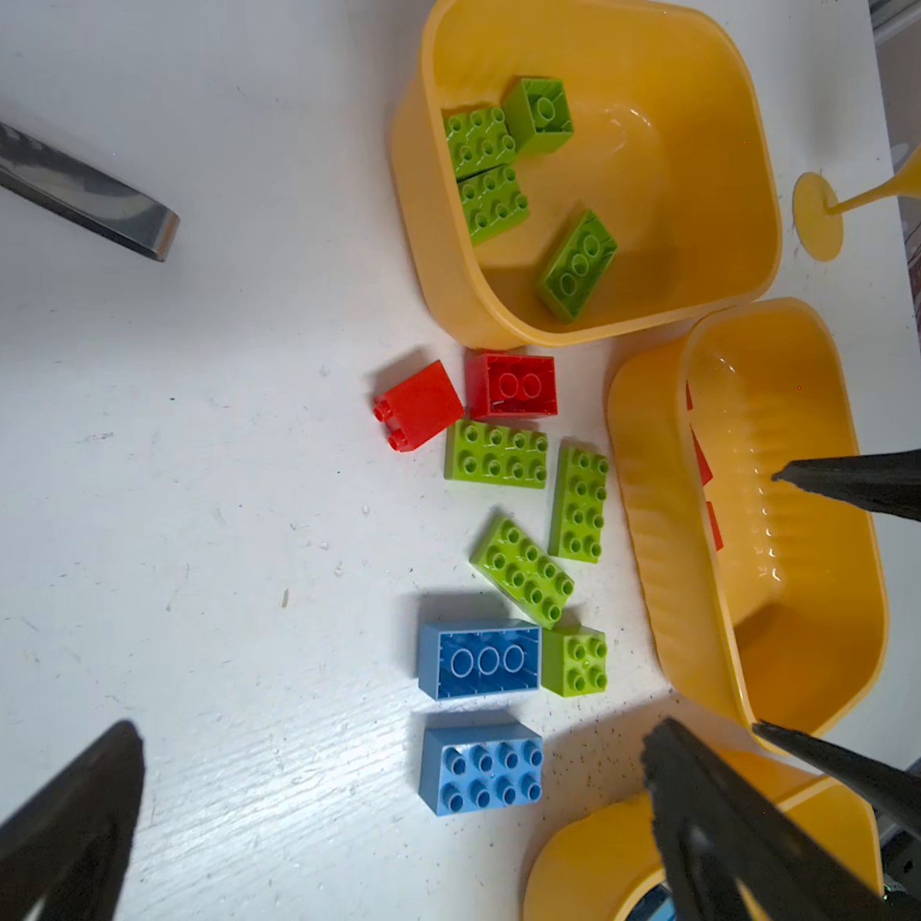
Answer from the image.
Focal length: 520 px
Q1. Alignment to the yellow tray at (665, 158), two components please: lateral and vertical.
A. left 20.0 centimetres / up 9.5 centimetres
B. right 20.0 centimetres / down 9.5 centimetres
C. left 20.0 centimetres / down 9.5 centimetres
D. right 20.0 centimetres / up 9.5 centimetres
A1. D

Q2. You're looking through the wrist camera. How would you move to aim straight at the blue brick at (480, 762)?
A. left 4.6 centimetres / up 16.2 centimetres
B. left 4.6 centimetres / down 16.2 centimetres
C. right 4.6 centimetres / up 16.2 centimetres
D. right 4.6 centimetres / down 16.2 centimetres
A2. D

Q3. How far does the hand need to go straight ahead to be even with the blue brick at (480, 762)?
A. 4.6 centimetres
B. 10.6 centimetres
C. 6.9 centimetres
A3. B

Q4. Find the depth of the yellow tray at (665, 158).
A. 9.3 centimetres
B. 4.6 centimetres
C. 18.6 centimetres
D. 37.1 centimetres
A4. D

